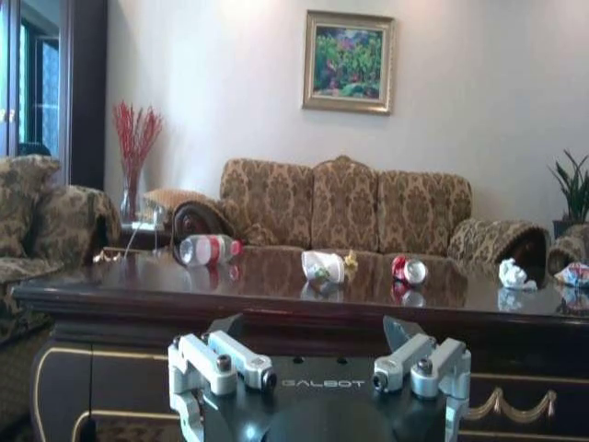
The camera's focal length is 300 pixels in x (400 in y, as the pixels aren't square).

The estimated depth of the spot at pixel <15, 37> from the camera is 2.30 m.
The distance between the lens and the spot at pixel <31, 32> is 2.34 m.
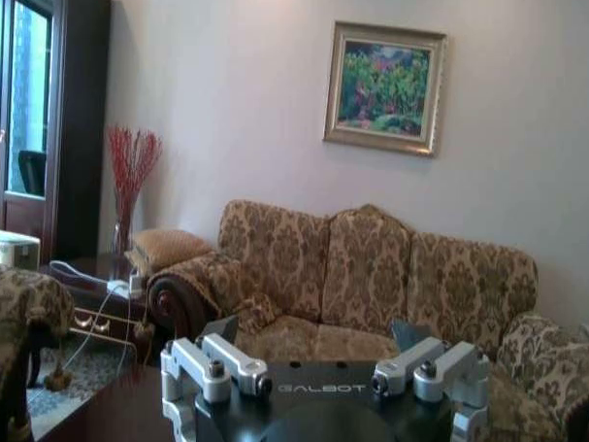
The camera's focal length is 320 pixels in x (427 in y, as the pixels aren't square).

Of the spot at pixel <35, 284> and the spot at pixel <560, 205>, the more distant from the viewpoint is the spot at pixel <560, 205>.
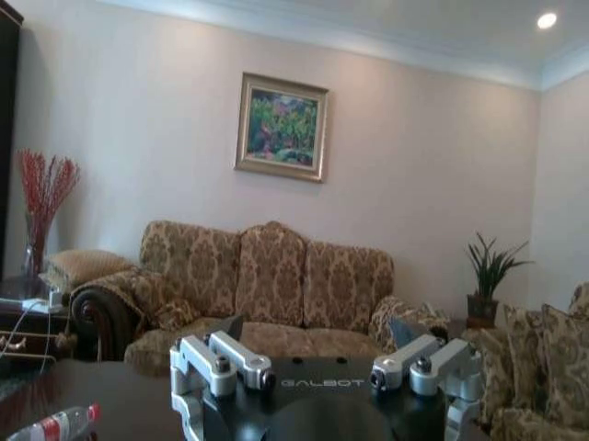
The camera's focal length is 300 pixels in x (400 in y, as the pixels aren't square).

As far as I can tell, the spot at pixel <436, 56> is 2.90 m from the camera.
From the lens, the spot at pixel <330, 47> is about 2.79 m away.
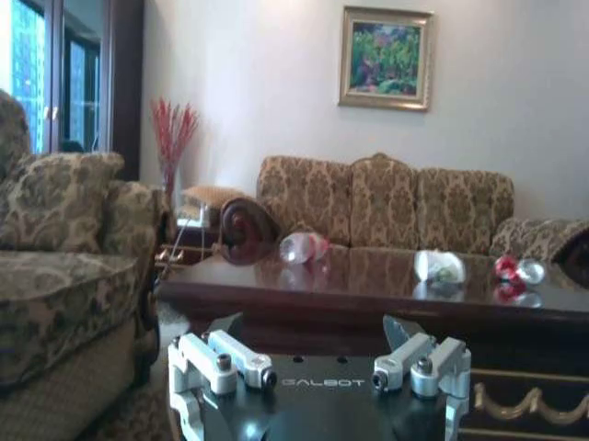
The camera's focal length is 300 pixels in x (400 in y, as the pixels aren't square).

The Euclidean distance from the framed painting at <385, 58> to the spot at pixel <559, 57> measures 1.54 m.
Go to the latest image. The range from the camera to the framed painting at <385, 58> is 2.68 m.
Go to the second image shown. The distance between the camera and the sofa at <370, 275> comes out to 2.05 m.
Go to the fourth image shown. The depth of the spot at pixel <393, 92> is 2.69 m.
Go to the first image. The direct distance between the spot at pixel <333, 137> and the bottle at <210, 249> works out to 2.06 m.
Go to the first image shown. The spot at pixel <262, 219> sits 2.37 m from the camera.
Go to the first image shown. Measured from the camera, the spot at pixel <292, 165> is 2.49 m away.
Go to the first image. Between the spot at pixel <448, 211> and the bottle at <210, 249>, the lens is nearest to the bottle at <210, 249>.
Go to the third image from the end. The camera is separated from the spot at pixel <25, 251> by 1.97 m.
